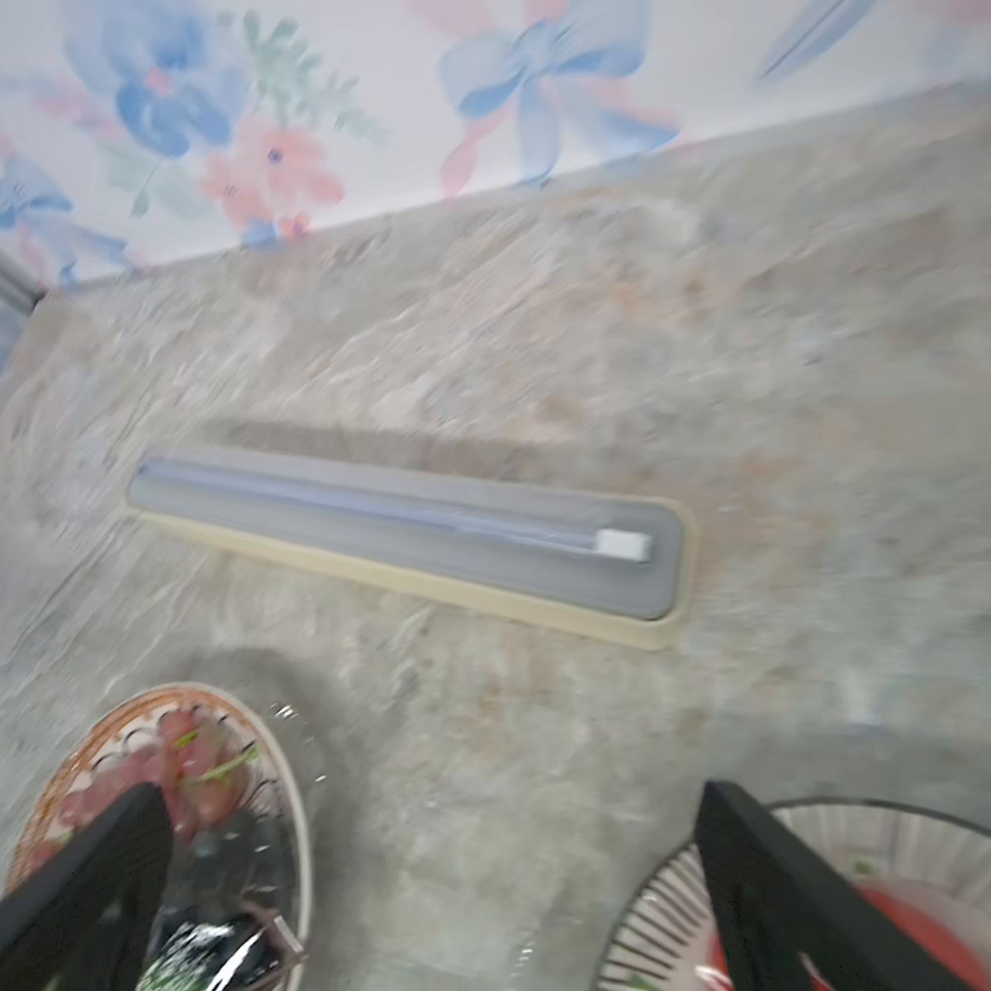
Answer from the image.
From the fingertips, how far forward (along the gripper axis) is the slider at pixel (624,542)? (in mm) No need to be exact. Tell me briefly.
152 mm.

left or right of the gripper, the slider at pixel (624,542)? Answer in a sentence.
I'd say right.

